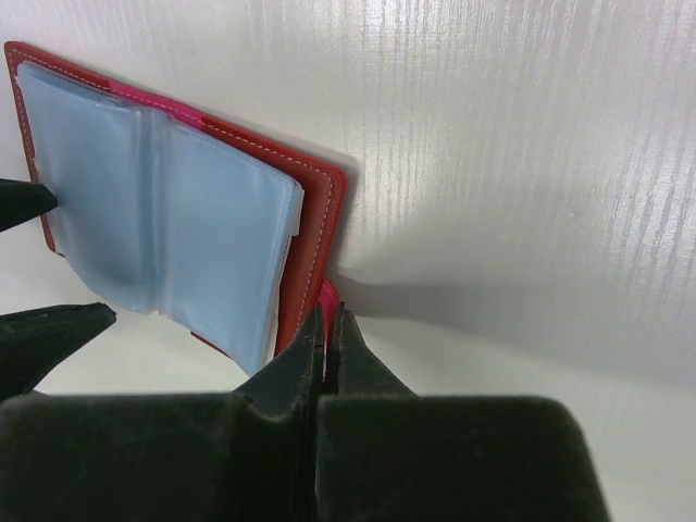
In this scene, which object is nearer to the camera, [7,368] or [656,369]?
[656,369]

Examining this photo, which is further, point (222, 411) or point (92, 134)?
point (92, 134)

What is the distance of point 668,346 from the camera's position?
12.4cm

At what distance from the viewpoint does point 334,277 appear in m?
0.163

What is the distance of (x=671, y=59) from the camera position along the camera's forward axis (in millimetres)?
97

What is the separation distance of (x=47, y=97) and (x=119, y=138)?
0.040 metres

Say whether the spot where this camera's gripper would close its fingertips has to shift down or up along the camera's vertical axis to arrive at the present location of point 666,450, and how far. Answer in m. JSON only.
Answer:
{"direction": "down", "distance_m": 0.042}

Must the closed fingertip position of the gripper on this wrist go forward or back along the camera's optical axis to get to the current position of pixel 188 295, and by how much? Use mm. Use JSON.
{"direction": "forward", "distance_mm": 36}

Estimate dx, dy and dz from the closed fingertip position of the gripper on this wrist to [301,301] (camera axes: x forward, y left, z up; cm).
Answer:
(1.4, 1.3, 0.5)

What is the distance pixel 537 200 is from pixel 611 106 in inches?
1.15

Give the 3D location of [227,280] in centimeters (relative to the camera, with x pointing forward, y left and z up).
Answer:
(16.8, 4.8, -0.7)

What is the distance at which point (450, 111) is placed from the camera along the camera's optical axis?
0.120 meters

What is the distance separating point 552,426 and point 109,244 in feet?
0.660

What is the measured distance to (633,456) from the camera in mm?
145

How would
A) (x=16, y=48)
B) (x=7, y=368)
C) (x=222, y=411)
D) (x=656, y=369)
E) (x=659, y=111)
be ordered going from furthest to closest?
(x=16, y=48) > (x=7, y=368) > (x=656, y=369) > (x=659, y=111) > (x=222, y=411)

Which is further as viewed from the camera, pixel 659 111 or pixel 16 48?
pixel 16 48

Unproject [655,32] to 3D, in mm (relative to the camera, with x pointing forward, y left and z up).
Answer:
(96, -69, 52)

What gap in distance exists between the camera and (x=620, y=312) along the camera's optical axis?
12.6cm

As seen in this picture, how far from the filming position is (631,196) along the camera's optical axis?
0.366 ft

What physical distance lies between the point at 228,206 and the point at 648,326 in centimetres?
14.0

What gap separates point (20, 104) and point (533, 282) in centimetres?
22.7

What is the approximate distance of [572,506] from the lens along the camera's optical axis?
29 mm

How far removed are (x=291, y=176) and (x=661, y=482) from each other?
6.44 inches

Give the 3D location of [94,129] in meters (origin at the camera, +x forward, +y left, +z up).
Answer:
(0.166, 0.101, 0.052)

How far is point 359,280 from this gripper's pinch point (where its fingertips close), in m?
0.019

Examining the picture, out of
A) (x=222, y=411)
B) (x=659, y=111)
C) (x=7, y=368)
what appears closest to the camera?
(x=222, y=411)

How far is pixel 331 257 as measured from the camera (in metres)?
0.159
